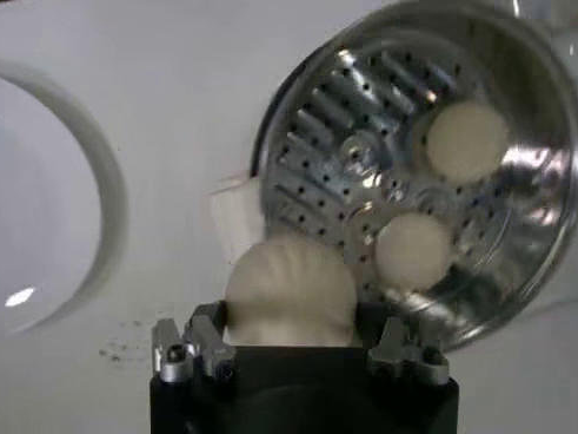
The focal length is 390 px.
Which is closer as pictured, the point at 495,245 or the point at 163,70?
the point at 495,245

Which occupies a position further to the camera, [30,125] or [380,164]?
[30,125]

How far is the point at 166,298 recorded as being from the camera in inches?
20.46

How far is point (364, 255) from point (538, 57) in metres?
0.223

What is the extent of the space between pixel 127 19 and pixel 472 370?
68.3 centimetres

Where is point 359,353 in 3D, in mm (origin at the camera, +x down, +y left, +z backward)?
(57, -29, -162)

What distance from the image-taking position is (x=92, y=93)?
0.451 metres

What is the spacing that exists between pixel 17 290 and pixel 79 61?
0.299 m

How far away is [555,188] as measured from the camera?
0.362m

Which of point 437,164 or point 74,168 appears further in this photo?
point 74,168

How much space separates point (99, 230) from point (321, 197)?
0.288 meters

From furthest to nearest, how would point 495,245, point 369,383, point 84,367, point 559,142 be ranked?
point 84,367 → point 495,245 → point 559,142 → point 369,383

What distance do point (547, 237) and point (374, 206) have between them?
15.9 centimetres

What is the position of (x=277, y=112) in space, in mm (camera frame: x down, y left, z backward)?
(-93, 11, -344)

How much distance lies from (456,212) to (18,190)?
1.668 feet

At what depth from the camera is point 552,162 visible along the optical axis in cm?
35.9

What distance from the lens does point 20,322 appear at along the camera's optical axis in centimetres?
48.7

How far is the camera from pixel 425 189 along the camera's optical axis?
39.8cm

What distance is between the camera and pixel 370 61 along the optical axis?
35.8 centimetres

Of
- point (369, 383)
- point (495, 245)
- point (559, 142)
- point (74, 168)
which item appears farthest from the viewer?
point (74, 168)

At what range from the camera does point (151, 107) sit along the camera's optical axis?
468mm

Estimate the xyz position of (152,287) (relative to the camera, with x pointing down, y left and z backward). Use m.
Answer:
(0.095, 0.185, -0.513)

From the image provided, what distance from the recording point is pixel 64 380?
0.516 m
